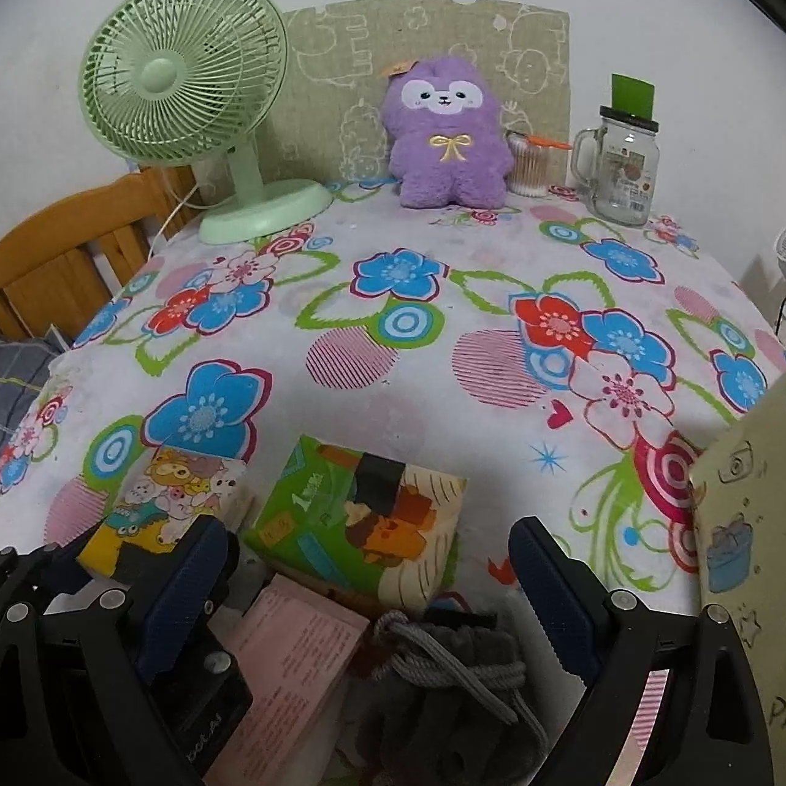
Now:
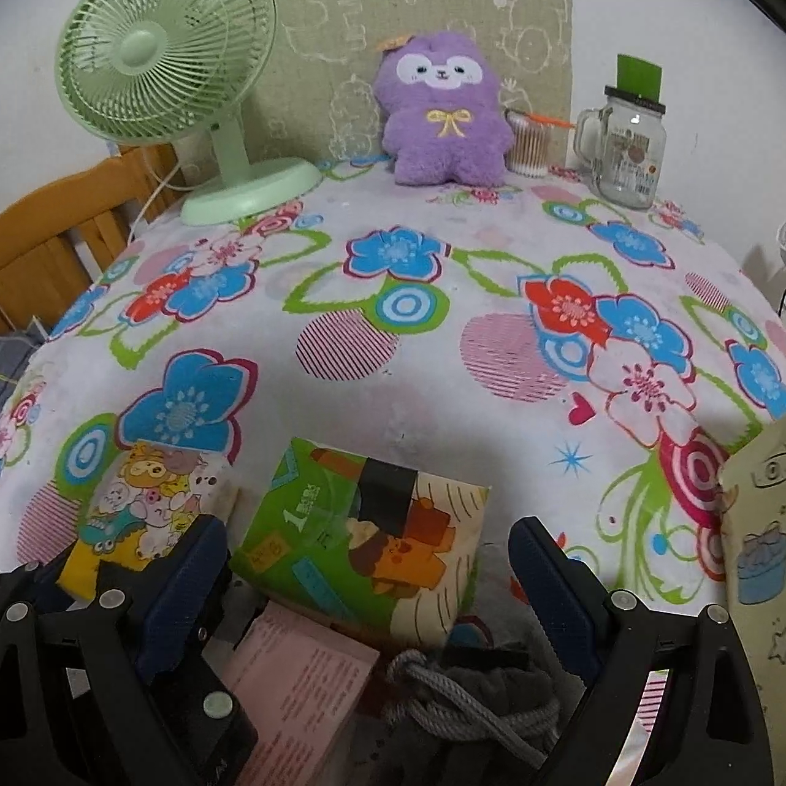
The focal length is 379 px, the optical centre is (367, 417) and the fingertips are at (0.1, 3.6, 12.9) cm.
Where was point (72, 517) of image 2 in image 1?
[99, 506]
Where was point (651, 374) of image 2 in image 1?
[630, 383]
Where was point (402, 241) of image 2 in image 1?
[404, 262]
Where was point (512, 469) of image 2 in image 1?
[492, 466]
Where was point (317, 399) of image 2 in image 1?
[323, 405]
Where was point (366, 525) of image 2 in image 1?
[361, 507]
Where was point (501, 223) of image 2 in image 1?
[498, 244]
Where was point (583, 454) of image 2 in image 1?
[559, 454]
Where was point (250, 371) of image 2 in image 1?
[265, 380]
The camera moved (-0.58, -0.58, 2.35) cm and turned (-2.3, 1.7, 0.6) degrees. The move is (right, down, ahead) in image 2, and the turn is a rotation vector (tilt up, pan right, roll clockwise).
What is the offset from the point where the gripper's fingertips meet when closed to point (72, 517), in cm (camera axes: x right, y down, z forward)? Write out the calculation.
Same point in image 1: (99, 506)
Lens distortion: too large to triangulate
Depth ≈ 14.8 cm
Right of the camera ≈ -15.4 cm
Down from the camera ≈ 5.2 cm
From the fingertips = (right, down, depth) − fingertips = (-15.4, 5.2, 14.8) − (0.1, 3.6, 12.9) = (-15.5, 1.6, 1.9) cm
Is that point where the fingertips would close? no
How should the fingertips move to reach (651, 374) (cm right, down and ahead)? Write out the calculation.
Same point in image 1: (630, 383)
Lens distortion: too large to triangulate
Depth ≈ 16.3 cm
Right of the camera ≈ 15.5 cm
Down from the camera ≈ -2.4 cm
From the fingertips = (right, down, depth) − fingertips = (15.5, -2.4, 16.3) − (0.1, 3.6, 12.9) = (15.4, -6.0, 3.4) cm
Is that point where the fingertips would close? no
